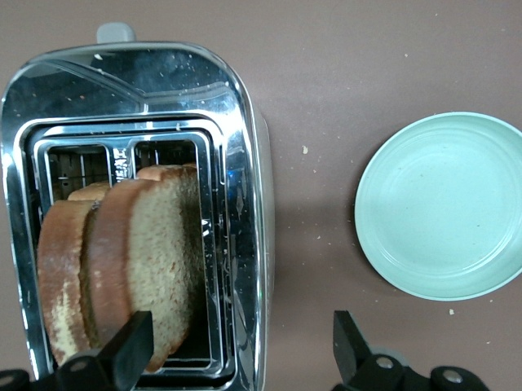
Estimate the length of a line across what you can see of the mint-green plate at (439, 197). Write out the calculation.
Actual size ≈ 19.8 cm
Opposite edges: (438, 115), (438, 299)
Size in pixels = 299 − 115 = 184 px
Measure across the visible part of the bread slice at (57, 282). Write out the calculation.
Actual size ≈ 2.2 cm
Opposite edges: (38, 282), (86, 282)
Size in pixels = 86 − 38 = 48 px
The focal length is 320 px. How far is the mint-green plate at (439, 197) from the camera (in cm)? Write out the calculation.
Depth = focal length × actual size / size in pixels = 320 × 19.8 / 184 = 34.4 cm
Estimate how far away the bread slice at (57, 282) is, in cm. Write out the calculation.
Depth = focal length × actual size / size in pixels = 320 × 2.2 / 48 = 14.7 cm
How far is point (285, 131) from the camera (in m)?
0.35
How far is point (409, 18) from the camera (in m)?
0.33
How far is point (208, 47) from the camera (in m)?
0.34
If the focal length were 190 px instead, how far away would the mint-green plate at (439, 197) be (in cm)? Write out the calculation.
Depth = focal length × actual size / size in pixels = 190 × 19.8 / 184 = 20.4 cm
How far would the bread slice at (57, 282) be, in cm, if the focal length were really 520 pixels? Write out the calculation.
Depth = focal length × actual size / size in pixels = 520 × 2.2 / 48 = 23.8 cm
